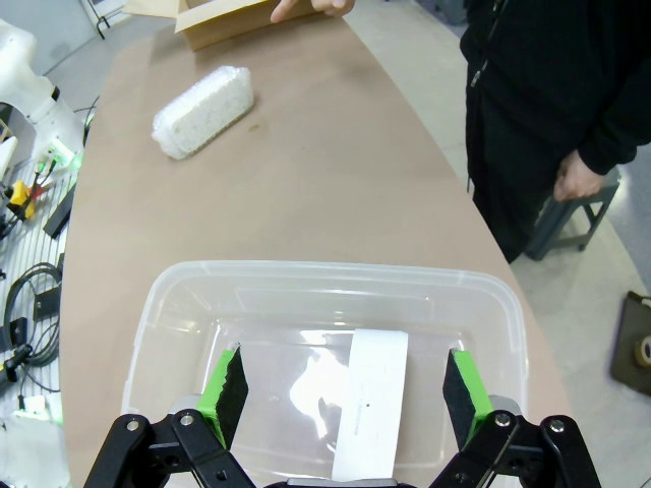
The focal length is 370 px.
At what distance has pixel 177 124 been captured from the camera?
19.05 inches

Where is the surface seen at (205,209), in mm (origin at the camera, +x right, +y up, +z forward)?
(-164, 58, 486)

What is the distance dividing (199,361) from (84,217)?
34.7 centimetres

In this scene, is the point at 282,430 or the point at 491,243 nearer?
the point at 282,430

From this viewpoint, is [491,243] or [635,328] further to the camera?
[635,328]

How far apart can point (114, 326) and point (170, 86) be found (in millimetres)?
501

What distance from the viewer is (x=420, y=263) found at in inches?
16.00

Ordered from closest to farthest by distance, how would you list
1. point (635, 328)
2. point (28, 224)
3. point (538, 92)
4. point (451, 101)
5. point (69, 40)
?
point (538, 92) < point (28, 224) < point (635, 328) < point (451, 101) < point (69, 40)

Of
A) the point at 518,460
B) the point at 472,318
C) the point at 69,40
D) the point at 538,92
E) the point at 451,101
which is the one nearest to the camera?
the point at 518,460

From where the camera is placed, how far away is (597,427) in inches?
38.10

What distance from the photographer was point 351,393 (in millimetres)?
282

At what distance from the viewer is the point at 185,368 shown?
0.371m

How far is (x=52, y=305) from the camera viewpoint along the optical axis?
2.007ft

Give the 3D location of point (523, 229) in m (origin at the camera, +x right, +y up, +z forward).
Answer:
(0.487, 0.057, 0.825)

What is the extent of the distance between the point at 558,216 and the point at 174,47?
48.71 inches

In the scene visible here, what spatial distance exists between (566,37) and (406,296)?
42.7 cm

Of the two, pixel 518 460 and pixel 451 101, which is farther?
pixel 451 101

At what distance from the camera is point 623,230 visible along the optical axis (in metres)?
1.278

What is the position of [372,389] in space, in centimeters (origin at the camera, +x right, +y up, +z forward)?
(3.8, -11.1, 28.2)

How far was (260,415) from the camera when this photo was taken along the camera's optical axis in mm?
353

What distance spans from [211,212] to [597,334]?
4.596 feet

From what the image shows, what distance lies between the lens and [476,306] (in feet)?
1.020

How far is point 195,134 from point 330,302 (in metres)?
0.347
